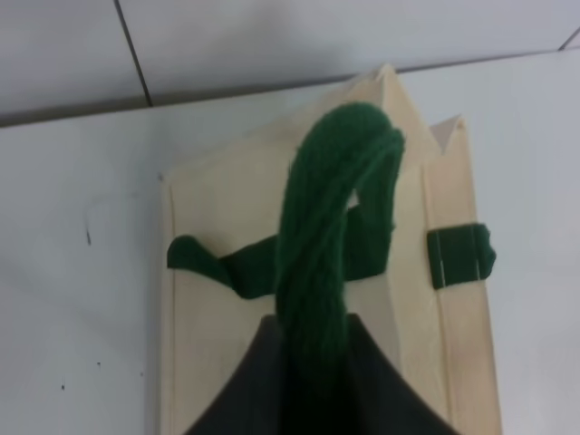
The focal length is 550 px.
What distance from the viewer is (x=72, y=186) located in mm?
472

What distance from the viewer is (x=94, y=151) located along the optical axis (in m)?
0.481

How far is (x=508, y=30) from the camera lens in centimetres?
50.6

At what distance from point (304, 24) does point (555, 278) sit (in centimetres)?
31.0

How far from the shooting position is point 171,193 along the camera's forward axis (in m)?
0.478

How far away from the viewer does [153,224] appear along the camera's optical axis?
0.470m

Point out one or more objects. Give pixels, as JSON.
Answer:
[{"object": "dark green strap handle", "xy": [331, 208]}]

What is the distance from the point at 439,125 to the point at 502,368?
0.220 m

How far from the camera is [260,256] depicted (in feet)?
1.451

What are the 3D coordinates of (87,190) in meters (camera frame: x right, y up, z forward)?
(-0.177, 0.026, 0.472)

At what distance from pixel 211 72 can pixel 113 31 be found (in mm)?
99

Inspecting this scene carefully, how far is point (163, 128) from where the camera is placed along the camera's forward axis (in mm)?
492

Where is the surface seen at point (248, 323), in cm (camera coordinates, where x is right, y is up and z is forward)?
(-3.8, -8.4, 45.0)

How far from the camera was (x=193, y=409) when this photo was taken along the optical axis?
0.434 metres

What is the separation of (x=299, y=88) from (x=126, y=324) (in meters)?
0.259
